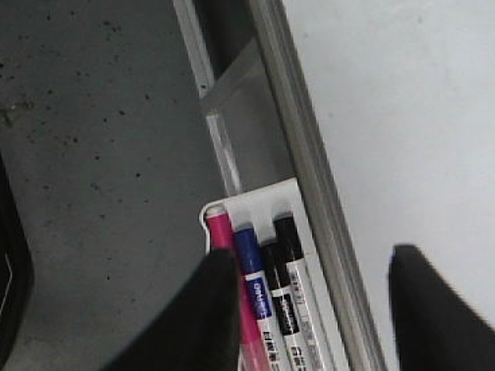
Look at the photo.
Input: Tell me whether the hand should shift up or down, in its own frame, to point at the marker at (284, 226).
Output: down
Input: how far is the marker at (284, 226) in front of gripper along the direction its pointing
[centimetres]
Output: 32.3 centimetres
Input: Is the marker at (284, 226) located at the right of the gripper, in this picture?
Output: no
